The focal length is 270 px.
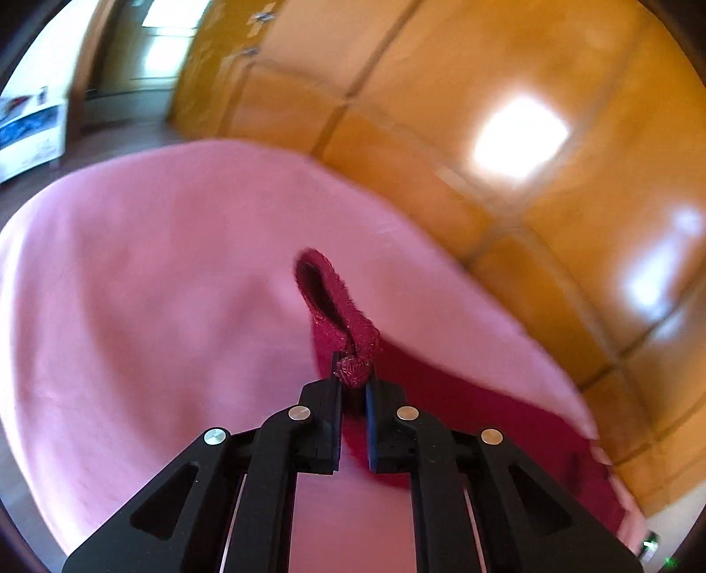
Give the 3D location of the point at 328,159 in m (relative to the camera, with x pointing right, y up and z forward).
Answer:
(-0.049, 0.267, 0.499)

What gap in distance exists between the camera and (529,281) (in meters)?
0.408

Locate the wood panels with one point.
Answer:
[507,79]

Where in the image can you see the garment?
[463, 405]

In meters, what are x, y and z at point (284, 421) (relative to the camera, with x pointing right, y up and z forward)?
(-0.020, -0.039, 0.072)

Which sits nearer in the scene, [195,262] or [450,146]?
[195,262]

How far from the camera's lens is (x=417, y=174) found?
1.428 feet

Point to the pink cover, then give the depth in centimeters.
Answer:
(154,273), 17.7 centimeters

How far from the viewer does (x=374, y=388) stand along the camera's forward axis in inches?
3.55

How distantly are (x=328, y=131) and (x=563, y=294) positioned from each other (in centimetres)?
54.5

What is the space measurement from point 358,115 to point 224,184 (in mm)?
297

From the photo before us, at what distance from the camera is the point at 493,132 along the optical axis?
0.340 meters

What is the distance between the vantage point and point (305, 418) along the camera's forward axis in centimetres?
7.4

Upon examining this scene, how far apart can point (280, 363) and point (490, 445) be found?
160mm

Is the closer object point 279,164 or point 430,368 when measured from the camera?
point 430,368

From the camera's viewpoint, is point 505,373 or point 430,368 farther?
point 505,373

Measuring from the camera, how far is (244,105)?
0.529 m

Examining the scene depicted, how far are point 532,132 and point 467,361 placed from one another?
369mm

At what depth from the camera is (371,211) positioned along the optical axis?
437 millimetres

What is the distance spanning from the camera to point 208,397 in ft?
0.477
